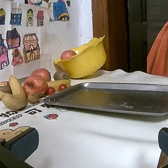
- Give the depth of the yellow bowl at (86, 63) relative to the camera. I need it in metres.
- about 0.64 metres
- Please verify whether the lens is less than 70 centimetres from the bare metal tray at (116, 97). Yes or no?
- yes
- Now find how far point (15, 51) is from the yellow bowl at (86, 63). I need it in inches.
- about 10 inches
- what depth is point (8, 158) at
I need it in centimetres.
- about 7 centimetres
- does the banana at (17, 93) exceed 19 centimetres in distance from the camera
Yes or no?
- yes
